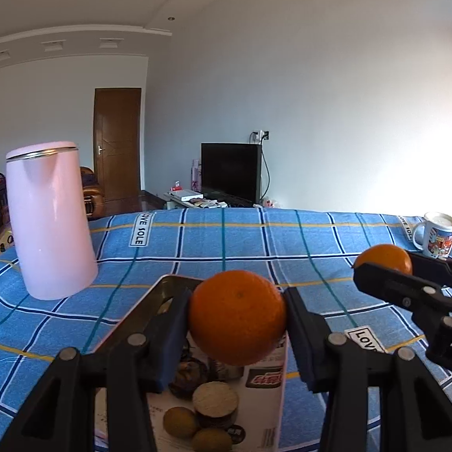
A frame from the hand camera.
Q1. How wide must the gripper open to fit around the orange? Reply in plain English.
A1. 4.3 cm

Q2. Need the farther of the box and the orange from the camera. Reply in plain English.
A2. I'd go with the box.

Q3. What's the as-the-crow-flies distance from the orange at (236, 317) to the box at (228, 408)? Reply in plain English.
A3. Somewhere around 9.8 cm.

